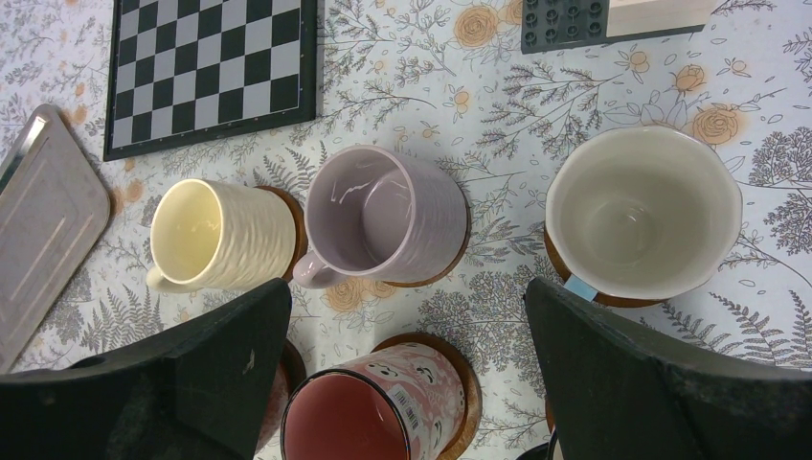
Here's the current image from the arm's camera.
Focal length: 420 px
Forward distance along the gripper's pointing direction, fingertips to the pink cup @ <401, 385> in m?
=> 0.007 meters.
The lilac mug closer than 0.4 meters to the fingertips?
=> Yes.
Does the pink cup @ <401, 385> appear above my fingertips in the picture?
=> No.
